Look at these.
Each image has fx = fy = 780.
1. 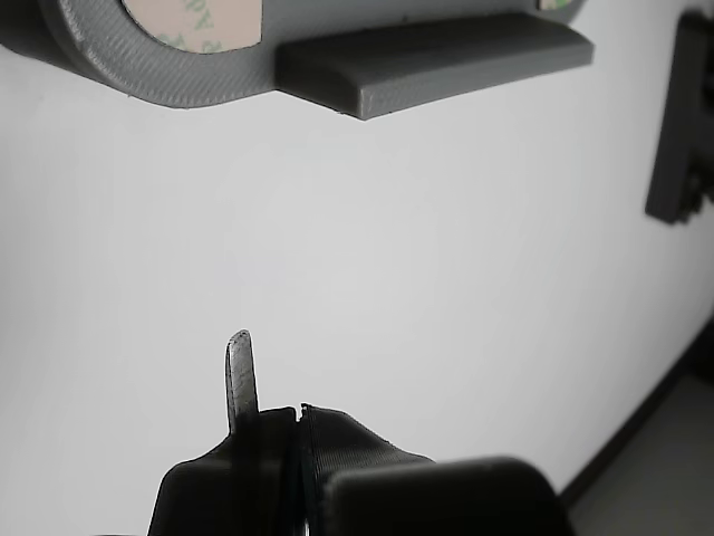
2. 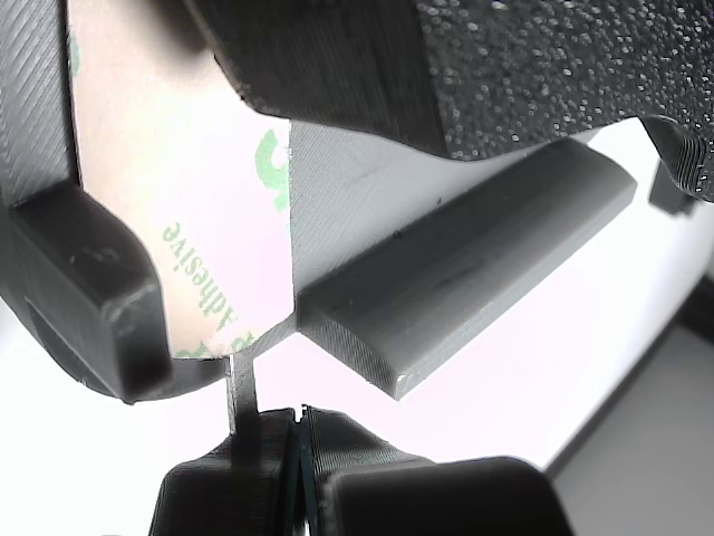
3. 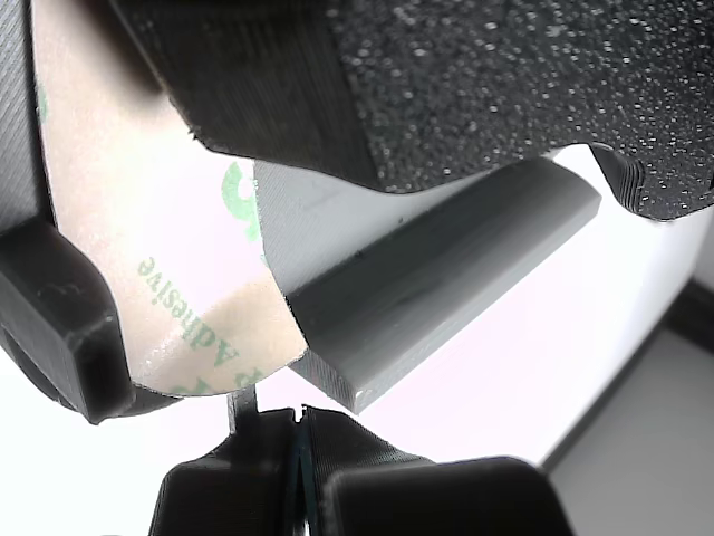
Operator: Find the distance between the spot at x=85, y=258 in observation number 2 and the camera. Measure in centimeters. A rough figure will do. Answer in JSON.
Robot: {"answer_cm": 6}
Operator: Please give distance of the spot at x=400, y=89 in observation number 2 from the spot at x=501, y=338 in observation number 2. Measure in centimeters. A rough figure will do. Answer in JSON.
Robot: {"answer_cm": 32}
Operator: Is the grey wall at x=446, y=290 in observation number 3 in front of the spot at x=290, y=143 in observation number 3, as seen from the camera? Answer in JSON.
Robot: {"answer": false}
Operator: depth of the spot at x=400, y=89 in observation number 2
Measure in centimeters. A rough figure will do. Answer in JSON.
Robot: {"answer_cm": 6}
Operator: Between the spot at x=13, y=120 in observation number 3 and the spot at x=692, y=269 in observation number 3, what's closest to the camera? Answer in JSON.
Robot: {"answer": "spot at x=13, y=120 in observation number 3"}
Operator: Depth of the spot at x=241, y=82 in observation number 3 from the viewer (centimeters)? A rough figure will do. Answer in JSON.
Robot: {"answer_cm": 7}
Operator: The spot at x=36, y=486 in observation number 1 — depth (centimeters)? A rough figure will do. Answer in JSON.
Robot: {"answer_cm": 18}
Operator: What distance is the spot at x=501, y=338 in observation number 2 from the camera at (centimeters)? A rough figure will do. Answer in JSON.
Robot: {"answer_cm": 38}
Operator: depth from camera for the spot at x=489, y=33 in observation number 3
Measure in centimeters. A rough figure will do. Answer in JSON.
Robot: {"answer_cm": 6}
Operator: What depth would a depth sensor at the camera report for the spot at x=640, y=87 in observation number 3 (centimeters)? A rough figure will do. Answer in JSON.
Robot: {"answer_cm": 7}
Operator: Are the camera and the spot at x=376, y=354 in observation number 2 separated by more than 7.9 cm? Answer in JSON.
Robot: {"answer": true}
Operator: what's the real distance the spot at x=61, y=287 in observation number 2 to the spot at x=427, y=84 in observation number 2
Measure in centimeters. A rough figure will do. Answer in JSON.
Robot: {"answer_cm": 4}
